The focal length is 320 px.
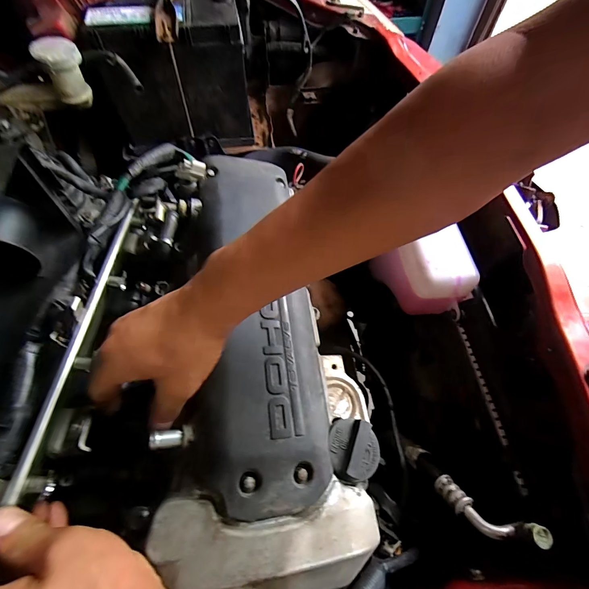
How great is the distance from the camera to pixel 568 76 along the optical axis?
16.1 cm

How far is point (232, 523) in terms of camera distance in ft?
0.79

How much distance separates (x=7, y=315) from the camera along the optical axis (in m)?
0.32

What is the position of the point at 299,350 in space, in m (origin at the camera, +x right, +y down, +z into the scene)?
(0.005, 0.054, 0.311)

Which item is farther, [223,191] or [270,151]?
[270,151]

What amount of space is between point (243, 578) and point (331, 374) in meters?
0.23

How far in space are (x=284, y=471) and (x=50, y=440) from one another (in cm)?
18.4

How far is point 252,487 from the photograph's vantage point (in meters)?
0.25

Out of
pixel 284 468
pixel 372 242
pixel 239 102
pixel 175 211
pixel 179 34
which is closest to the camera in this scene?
pixel 372 242

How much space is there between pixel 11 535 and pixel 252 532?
154 mm

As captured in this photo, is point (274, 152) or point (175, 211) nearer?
point (175, 211)

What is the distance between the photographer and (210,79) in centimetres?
53.6

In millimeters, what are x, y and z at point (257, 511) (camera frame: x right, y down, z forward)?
(-28, 167, 245)

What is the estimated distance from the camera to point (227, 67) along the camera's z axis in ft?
1.73

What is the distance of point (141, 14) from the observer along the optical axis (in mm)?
471

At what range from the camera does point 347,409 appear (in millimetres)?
402

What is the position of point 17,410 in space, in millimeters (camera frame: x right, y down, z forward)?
(-205, 86, 236)

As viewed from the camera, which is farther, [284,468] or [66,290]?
[66,290]

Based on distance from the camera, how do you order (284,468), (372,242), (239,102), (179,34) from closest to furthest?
1. (372,242)
2. (284,468)
3. (179,34)
4. (239,102)

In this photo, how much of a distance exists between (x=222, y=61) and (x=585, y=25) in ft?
1.67

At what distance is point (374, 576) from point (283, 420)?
0.16 metres

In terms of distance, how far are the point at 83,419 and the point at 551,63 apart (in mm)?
372

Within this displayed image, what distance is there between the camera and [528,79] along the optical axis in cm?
16.3
